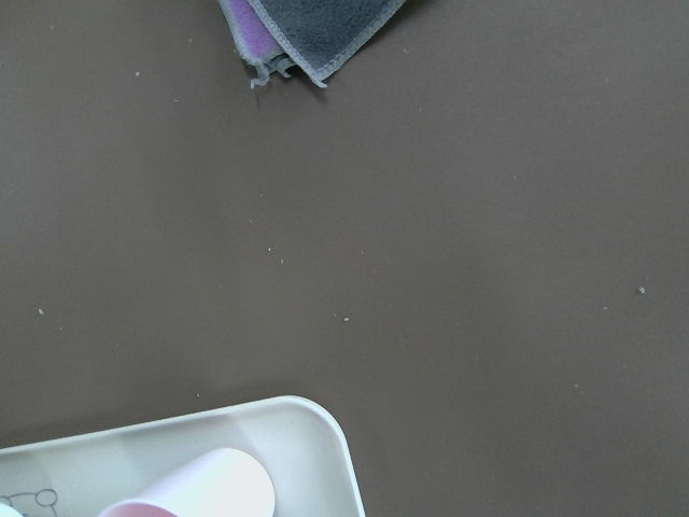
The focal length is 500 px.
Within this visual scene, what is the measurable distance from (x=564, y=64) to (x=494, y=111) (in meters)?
0.040

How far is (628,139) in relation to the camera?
0.800 feet

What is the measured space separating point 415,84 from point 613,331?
16.3 cm

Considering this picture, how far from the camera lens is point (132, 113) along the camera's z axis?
312 mm

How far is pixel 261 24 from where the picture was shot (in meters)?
0.278

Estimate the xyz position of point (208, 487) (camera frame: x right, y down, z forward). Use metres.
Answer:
(-0.070, 0.117, 0.252)

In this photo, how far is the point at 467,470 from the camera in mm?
272

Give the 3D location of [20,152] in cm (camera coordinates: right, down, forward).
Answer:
(-22.0, -7.1, 33.6)

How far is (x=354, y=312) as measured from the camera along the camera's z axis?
0.283 metres

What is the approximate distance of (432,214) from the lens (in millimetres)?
269

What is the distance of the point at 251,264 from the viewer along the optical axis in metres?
0.298

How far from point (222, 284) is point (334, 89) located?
132 millimetres

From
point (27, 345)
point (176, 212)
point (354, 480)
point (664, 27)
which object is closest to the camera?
point (664, 27)

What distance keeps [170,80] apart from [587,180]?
0.803ft

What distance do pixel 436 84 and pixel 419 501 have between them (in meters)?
0.230

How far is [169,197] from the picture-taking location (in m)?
0.309

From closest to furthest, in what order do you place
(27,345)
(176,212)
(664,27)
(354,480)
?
(664,27)
(354,480)
(176,212)
(27,345)

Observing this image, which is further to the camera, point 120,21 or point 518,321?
point 120,21

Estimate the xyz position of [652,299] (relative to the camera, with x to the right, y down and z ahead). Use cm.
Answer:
(15.1, 2.1, 24.5)

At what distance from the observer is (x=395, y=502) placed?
28.3 cm

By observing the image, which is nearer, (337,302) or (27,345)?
(337,302)

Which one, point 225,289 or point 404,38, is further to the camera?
point 225,289

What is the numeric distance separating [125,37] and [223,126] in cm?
8.9
